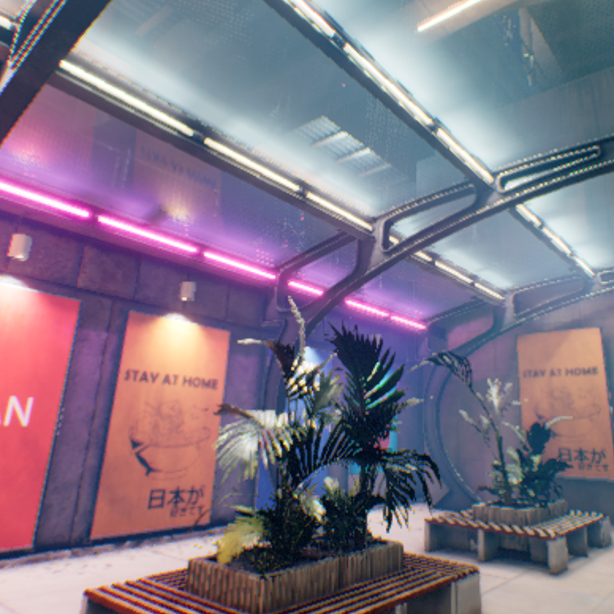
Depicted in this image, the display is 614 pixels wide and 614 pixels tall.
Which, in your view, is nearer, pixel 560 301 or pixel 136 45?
pixel 560 301

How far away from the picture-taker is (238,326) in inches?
526

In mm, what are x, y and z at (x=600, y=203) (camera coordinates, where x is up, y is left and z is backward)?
(3525, -9974, -15920)

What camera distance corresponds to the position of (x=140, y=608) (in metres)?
5.20

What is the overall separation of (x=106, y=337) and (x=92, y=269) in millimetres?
1412

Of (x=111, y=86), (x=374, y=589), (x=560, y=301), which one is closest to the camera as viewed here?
(x=374, y=589)

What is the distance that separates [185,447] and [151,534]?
176cm

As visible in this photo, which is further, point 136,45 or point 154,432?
point 136,45

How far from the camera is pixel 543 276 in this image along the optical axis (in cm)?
1686

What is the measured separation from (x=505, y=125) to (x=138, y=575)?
1871cm

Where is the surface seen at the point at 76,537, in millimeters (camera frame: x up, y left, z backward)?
(-4164, 4126, -10165)

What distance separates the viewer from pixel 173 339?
11827 mm

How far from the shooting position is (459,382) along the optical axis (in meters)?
18.4

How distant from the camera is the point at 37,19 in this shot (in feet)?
19.9

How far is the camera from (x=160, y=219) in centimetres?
1209

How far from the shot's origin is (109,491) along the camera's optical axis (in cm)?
1052

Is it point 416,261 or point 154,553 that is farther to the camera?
point 416,261

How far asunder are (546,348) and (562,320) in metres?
1.40

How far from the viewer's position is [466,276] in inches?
569

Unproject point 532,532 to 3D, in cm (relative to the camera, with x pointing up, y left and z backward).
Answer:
(-407, -413, -908)

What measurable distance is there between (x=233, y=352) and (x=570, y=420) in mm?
10102

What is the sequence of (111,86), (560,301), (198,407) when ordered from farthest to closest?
(560,301) > (198,407) > (111,86)

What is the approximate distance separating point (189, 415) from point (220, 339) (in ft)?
6.26
